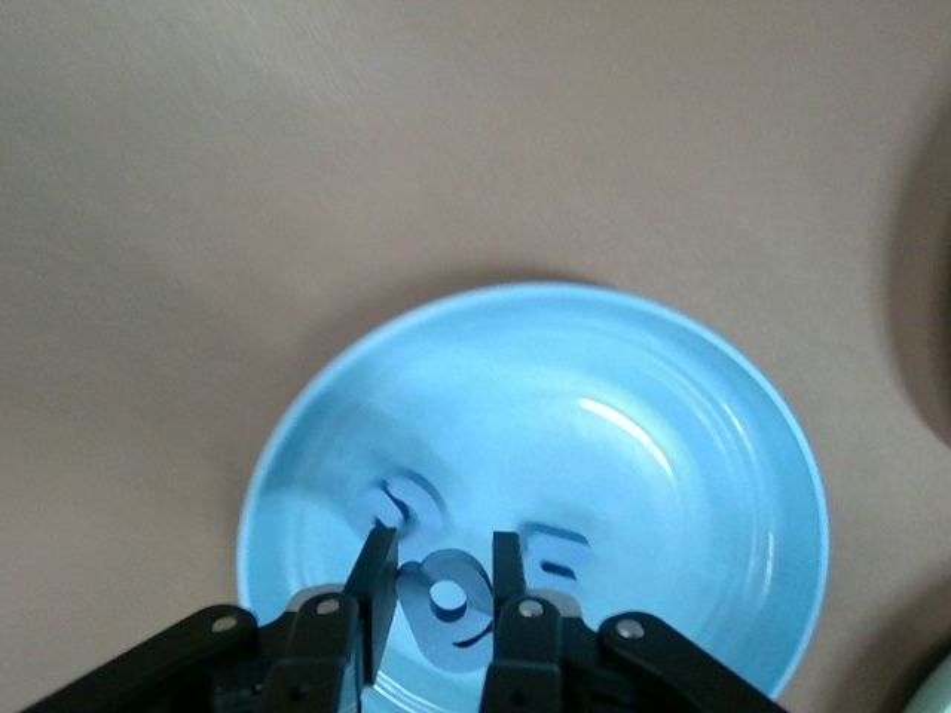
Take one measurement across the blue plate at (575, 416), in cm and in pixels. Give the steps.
Physical size ≈ 18.6 cm
Edge pixels: (243, 509), (819, 481)
Size in pixels = √((819 - 243)² + (509 - 481)²) = 577 px
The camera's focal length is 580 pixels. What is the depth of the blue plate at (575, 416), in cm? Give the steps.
Depth = focal length × physical size / size in pixels = 580 × 18.6 / 577 = 18.7 cm
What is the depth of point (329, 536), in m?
0.204
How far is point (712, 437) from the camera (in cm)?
20.1
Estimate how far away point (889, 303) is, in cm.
20.6
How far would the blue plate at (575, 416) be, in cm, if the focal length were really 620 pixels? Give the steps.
Depth = focal length × physical size / size in pixels = 620 × 18.6 / 577 = 20.0 cm
